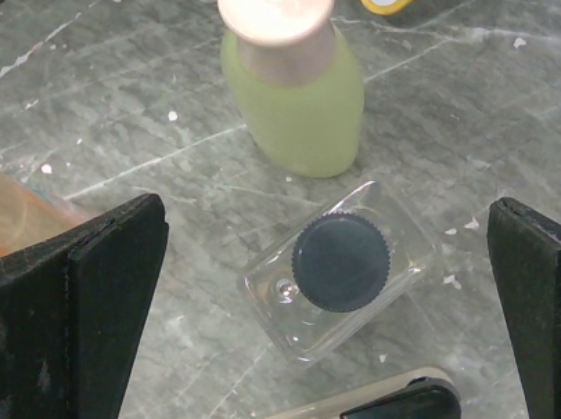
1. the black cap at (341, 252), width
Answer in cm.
3.4 cm
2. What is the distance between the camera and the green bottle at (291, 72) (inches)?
9.6 in
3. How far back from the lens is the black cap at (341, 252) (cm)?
19.3 cm
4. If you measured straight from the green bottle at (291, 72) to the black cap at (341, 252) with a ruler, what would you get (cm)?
8.9 cm
